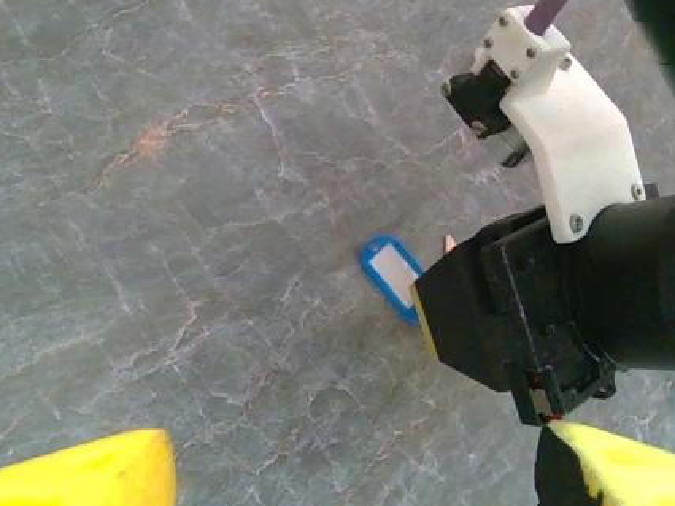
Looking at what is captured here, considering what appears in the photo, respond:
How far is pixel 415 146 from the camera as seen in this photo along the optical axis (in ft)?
1.151

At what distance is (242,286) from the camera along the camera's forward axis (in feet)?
0.843

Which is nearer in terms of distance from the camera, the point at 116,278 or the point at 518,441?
the point at 116,278

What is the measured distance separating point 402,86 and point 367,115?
0.041 metres

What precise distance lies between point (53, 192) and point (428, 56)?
9.88 inches

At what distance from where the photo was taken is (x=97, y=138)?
0.246 m

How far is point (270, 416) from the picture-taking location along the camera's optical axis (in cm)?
24.3

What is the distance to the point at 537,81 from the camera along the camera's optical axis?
0.664 feet

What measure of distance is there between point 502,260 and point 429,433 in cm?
11.7

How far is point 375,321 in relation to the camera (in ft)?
0.947

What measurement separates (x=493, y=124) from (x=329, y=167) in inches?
4.28

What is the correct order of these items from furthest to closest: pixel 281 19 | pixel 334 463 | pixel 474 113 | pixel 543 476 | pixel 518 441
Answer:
1. pixel 281 19
2. pixel 518 441
3. pixel 334 463
4. pixel 474 113
5. pixel 543 476

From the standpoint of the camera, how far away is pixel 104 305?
0.224 metres

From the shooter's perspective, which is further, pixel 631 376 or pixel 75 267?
pixel 631 376

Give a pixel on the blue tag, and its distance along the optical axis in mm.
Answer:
[391,272], 300 mm

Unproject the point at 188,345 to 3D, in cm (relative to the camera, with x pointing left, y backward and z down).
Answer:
(5.6, -23.6, 3.4)

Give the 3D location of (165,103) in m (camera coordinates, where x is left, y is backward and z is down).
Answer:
(0.075, -0.270, -0.065)

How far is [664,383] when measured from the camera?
399 millimetres
